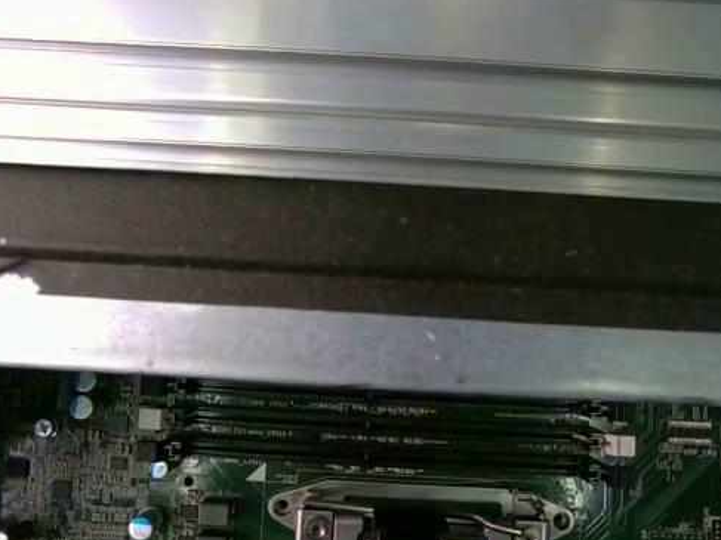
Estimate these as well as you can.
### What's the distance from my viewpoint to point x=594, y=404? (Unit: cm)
That's 19.2 cm.

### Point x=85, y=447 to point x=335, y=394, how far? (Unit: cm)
~8.7 cm

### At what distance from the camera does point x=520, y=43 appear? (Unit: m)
Close to 0.230 m.

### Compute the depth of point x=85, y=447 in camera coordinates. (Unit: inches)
That's 7.7 in.

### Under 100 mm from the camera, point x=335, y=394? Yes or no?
No.

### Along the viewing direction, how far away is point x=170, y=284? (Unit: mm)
53 mm from the camera.

